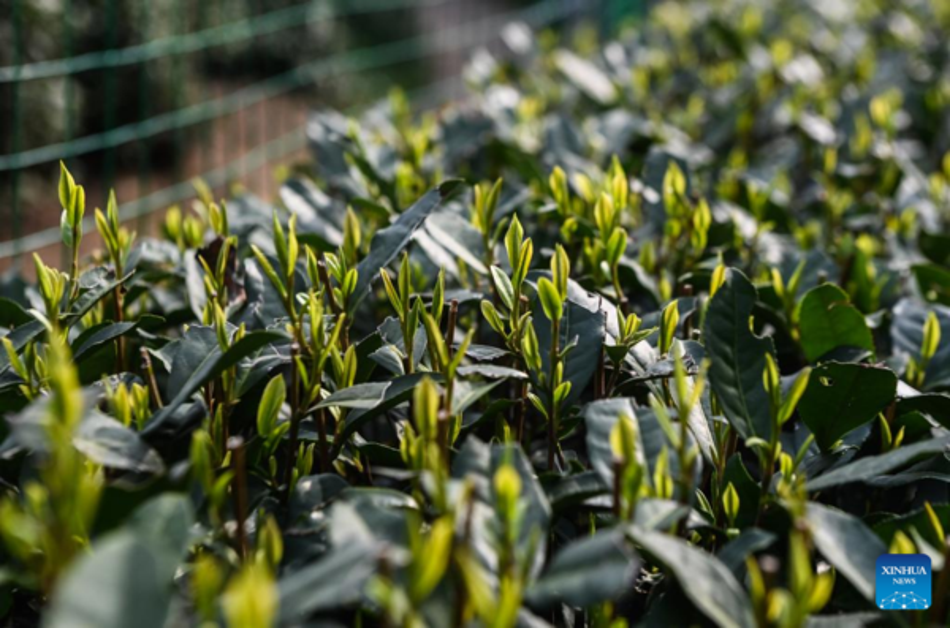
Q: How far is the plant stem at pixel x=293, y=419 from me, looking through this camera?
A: Approx. 796 mm
